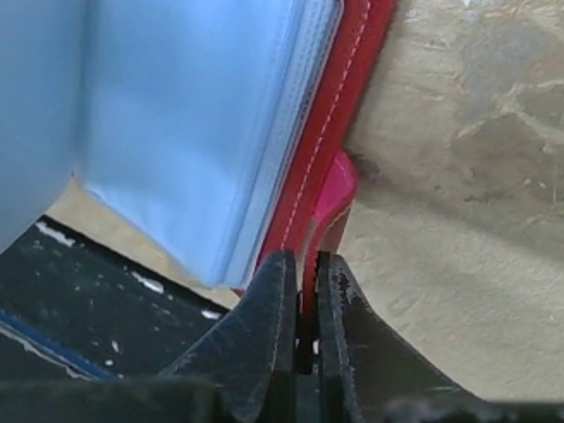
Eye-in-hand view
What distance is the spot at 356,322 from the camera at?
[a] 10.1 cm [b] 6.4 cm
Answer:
a
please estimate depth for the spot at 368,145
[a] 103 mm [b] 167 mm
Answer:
b
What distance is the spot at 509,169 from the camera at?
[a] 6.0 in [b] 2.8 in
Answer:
a
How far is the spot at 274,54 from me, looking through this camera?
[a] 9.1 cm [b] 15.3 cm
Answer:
b
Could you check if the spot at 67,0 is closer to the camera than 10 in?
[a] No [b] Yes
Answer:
b
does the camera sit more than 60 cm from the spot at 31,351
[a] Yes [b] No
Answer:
b
